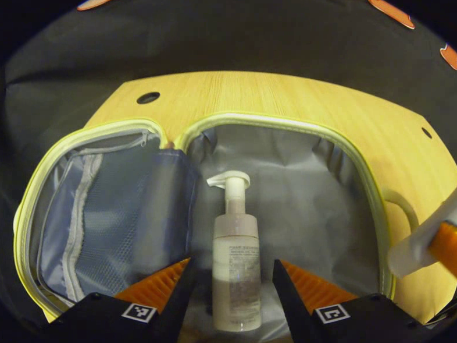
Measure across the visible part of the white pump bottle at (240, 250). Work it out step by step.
Real size ≈ 3.9 cm
Edge pixels: (212, 252), (259, 250)
Apparent size = √((259 - 212)² + (252 - 250)²) = 47 px
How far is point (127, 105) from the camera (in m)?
0.34
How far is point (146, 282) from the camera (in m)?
0.10
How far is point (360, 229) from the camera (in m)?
0.18
